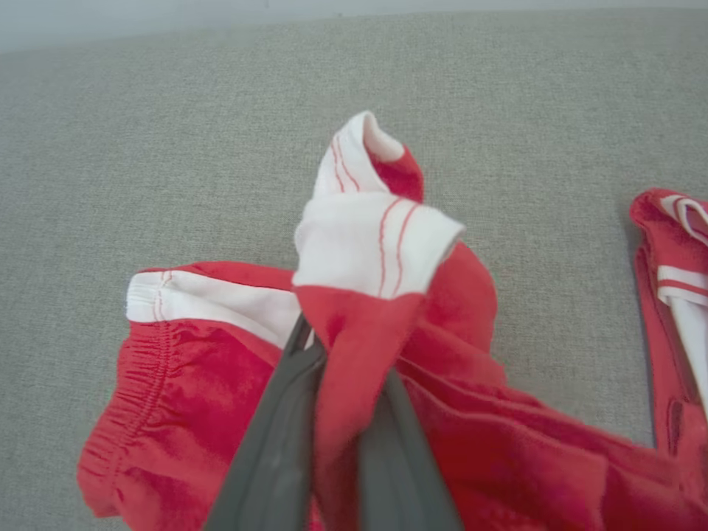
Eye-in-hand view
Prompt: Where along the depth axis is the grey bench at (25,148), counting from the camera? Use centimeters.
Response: 26.4 centimeters

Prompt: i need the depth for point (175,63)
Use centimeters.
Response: 28.5 centimeters

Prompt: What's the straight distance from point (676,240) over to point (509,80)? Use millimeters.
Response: 142 millimeters

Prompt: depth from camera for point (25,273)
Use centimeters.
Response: 22.1 centimeters

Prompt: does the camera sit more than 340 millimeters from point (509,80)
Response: nope

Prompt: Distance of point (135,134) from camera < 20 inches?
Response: yep

